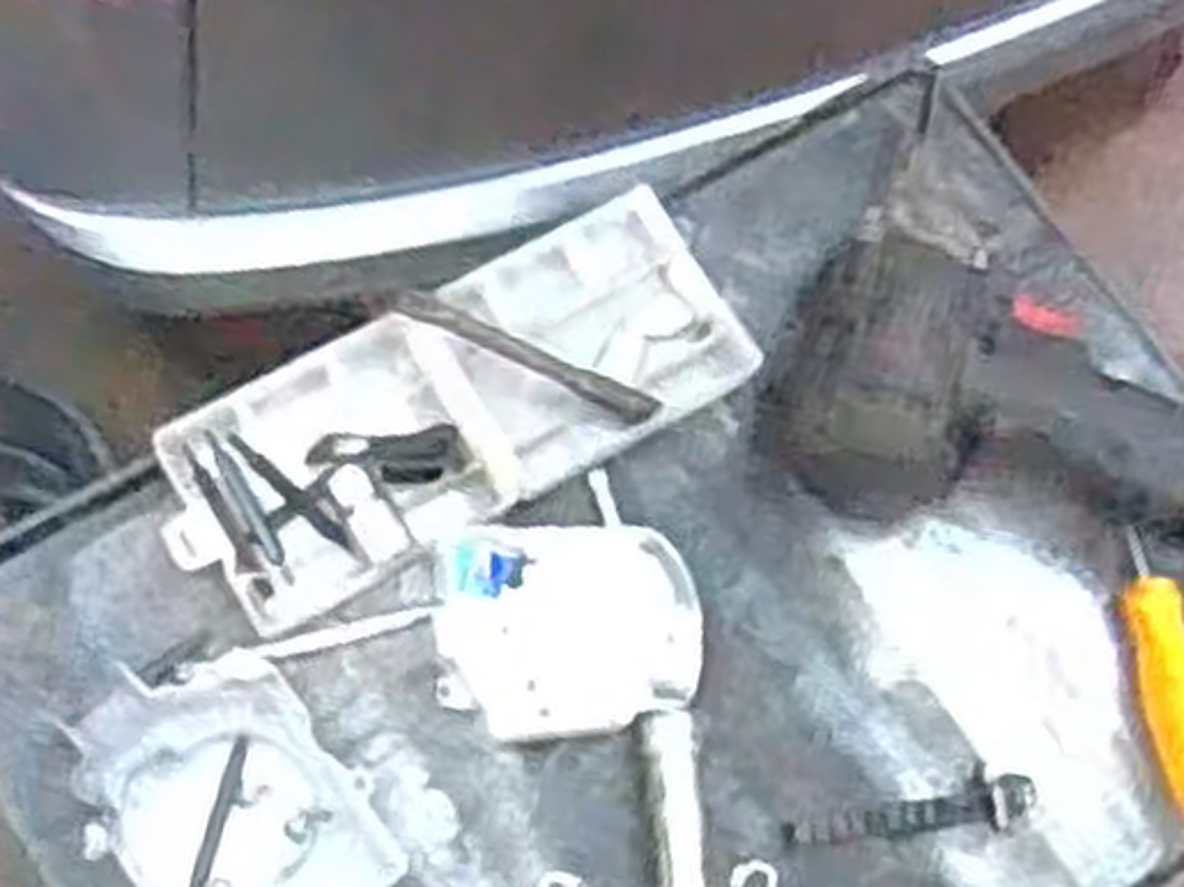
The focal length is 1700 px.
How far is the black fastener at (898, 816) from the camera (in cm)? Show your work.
Endpoints: (783, 825), (1033, 805)
Physical size ≈ 8.8 cm
Apparent size = √((1033 - 783)² + (825 - 805)²) = 251 px
Depth = focal length × physical size / apparent size = 1700 × 8.8 / 251 = 59.6 cm
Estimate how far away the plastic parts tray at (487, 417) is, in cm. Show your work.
Endpoints: (171, 558), (712, 280)
Physical size ≈ 22.6 cm
Apparent size = √((712 - 171)² + (558 - 280)²) = 608 px
Depth = focal length × physical size / apparent size = 1700 × 22.6 / 608 = 63.2 cm
